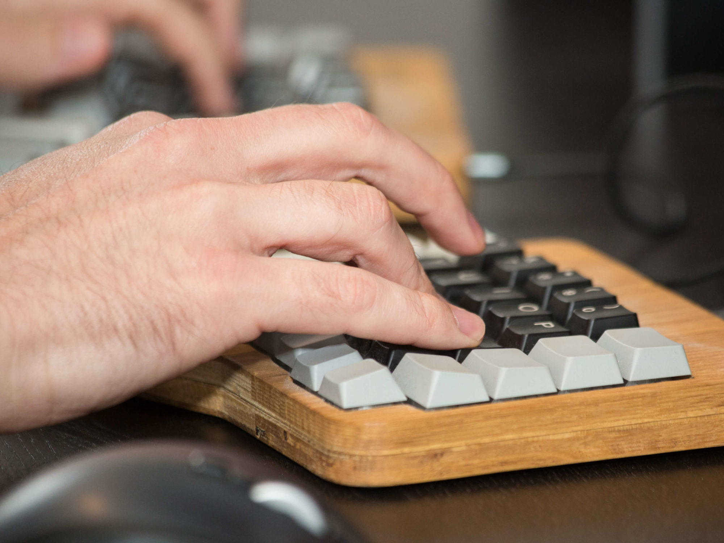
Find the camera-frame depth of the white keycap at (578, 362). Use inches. 12.6 in
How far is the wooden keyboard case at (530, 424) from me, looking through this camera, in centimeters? 31.2 cm
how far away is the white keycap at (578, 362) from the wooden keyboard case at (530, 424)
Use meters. 0.021 m
